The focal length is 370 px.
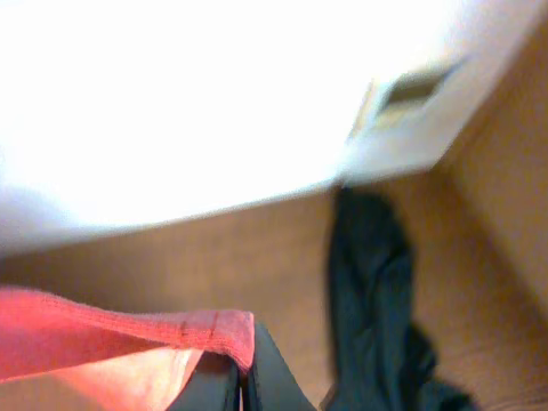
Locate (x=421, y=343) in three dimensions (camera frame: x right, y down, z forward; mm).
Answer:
(208, 195, 544)

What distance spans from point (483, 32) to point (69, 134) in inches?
21.66

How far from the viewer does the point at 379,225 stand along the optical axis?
0.659 metres

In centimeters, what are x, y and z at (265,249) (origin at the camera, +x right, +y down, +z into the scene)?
(-1.6, 7.6, 64.4)

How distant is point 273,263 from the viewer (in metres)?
0.630

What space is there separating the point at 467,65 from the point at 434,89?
51 millimetres

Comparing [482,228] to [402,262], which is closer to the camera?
[402,262]

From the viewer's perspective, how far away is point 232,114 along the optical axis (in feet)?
1.630

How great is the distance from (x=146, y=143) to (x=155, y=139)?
1.3cm

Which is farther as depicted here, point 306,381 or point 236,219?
point 236,219

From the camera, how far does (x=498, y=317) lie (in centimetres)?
60.7

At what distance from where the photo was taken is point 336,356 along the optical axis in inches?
21.62

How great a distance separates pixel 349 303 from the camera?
1.915 feet

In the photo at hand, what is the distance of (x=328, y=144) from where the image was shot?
0.613 m

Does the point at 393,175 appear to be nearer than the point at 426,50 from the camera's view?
No

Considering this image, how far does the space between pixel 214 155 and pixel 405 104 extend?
0.986ft

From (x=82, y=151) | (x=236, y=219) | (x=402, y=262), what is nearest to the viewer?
(x=82, y=151)

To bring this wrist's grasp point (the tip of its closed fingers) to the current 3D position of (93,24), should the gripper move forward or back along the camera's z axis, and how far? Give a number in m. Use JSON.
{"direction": "forward", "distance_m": 0.252}

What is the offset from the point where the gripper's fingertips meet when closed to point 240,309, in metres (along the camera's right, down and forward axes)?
(-0.045, 0.130, 0.486)

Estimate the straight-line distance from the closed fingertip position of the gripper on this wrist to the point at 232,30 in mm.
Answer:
379

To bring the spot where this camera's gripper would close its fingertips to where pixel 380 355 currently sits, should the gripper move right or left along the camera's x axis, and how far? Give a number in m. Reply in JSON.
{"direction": "right", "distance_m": 0.159}

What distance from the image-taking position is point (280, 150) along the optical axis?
590 millimetres

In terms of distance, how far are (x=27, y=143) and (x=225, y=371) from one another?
48.2 cm

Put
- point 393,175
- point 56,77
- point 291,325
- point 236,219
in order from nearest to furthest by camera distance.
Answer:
point 56,77
point 291,325
point 236,219
point 393,175

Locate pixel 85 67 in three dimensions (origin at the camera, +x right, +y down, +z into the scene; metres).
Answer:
(-0.202, -0.147, 0.377)

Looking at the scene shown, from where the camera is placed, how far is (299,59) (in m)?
0.456

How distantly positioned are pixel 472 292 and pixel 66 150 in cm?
64.7
